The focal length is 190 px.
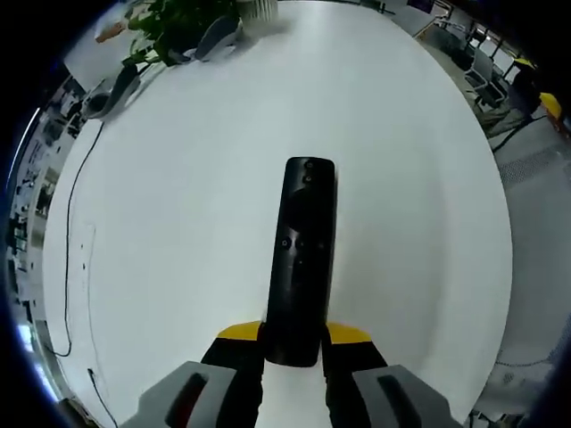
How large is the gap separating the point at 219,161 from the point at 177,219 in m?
0.064

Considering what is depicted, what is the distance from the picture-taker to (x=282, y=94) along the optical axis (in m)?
0.171

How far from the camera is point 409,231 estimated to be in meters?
0.134

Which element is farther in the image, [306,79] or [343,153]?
[306,79]

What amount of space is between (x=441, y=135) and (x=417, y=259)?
0.160 m

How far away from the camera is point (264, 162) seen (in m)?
0.151

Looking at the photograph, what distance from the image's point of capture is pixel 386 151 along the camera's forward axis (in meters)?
0.150

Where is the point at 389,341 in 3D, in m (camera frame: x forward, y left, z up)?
(0.116, -0.074, -0.089)

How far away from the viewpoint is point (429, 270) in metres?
0.126

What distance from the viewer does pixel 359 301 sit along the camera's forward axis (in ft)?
0.408

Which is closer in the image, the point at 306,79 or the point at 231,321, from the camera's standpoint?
the point at 231,321

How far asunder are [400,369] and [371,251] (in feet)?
0.304

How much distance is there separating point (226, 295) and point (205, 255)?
3.5cm

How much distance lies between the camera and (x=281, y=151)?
0.501 ft

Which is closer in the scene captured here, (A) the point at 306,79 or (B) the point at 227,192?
(B) the point at 227,192

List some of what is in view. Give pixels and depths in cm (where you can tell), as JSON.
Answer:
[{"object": "white ribbed pot", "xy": [260, 12]}, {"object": "long black plastic remote control", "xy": [300, 259], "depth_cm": 11.4}, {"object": "thin black cable", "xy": [67, 247]}]

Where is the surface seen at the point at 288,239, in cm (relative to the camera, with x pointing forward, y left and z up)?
(11.7, 0.4, -0.6)

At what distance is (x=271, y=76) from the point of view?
0.596 ft
